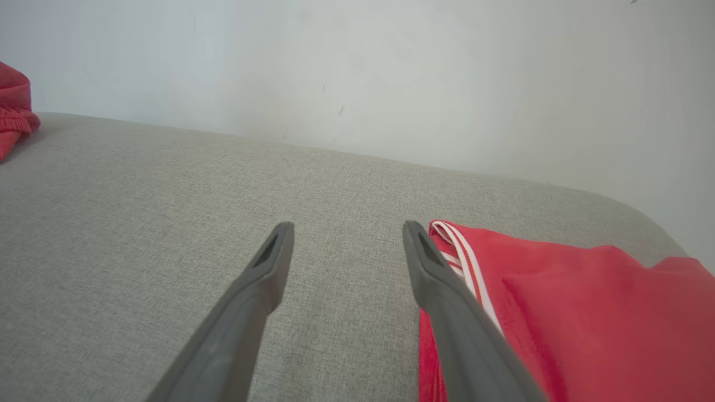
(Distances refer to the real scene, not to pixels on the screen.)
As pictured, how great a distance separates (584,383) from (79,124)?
0.564 meters

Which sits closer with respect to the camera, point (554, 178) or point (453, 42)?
point (453, 42)

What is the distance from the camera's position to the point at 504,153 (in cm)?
46.4

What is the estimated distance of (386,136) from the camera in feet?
1.617

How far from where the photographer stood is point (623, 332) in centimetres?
13.1

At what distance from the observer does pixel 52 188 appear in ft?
0.774

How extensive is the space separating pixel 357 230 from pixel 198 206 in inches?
5.33

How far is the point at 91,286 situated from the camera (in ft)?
0.541

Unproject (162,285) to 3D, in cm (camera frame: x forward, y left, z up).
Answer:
(16.9, 12.1, -5.3)

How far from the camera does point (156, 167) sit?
274mm

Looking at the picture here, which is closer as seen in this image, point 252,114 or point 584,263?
point 584,263

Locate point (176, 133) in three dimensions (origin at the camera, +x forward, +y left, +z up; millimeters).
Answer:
(351, 233, 87)

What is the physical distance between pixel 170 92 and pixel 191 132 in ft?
0.869

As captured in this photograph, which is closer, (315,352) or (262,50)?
(315,352)

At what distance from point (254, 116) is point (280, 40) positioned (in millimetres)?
154

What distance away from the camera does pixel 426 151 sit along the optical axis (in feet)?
1.616

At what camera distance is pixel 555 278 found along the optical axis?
0.530 feet
